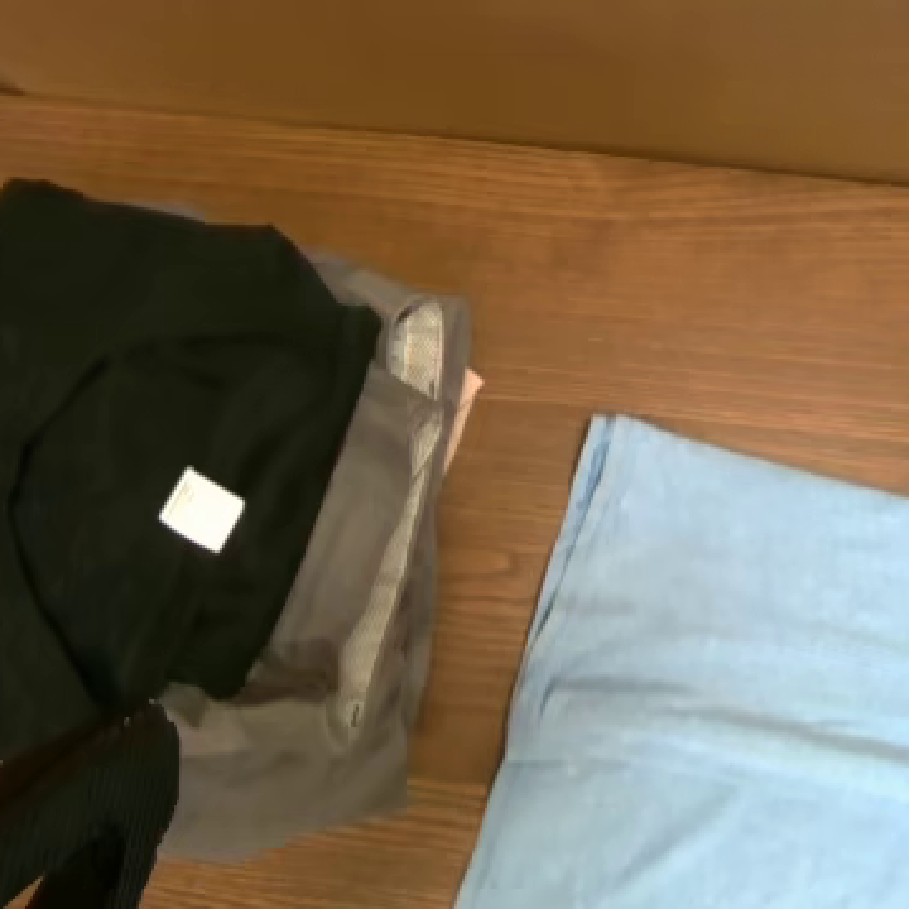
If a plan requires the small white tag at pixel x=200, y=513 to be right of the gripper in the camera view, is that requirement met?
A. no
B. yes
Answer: A
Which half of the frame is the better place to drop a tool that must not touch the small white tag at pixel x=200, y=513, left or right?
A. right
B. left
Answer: A
